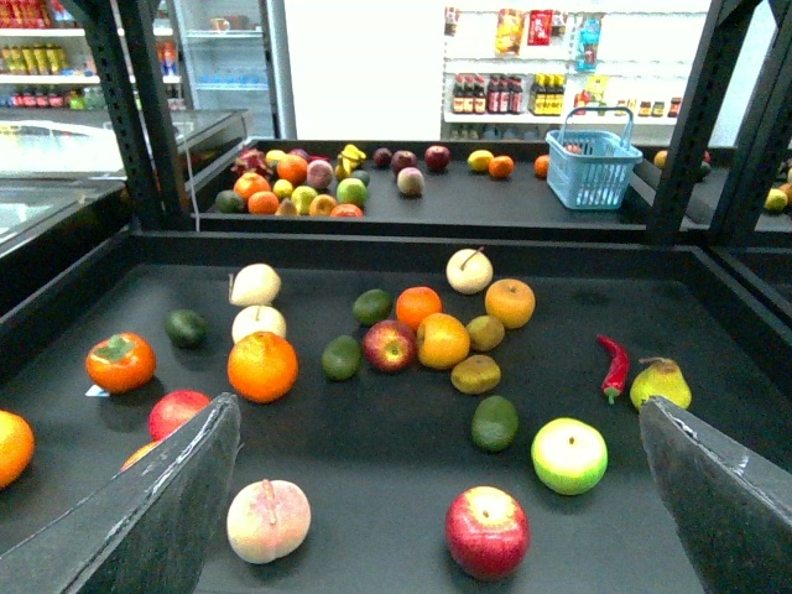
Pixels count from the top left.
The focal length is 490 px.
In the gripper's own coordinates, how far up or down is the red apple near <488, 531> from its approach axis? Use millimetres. 358 mm down
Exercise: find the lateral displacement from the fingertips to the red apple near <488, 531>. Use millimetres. 80 mm right
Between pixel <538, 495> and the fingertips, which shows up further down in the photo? pixel <538, 495>
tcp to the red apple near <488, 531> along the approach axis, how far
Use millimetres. ~223 mm
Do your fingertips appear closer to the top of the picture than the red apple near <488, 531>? yes
